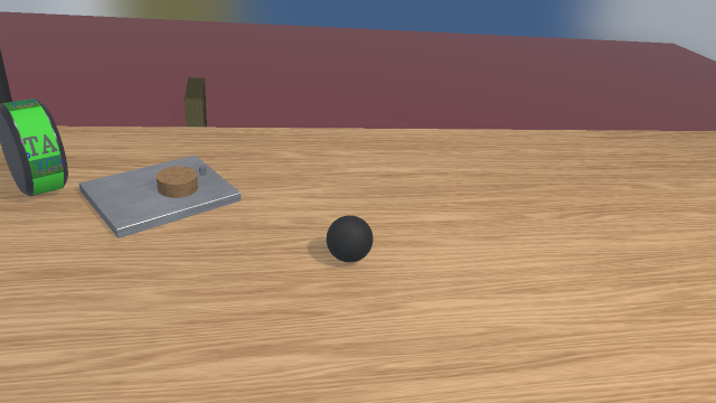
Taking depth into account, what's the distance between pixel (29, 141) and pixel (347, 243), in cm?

28.3 centimeters

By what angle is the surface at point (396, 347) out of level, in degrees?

0°

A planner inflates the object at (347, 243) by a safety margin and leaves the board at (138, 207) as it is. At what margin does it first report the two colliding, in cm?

11.3 centimeters

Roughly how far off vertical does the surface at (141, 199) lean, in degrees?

90°

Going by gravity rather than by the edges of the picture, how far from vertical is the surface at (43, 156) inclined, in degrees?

12°

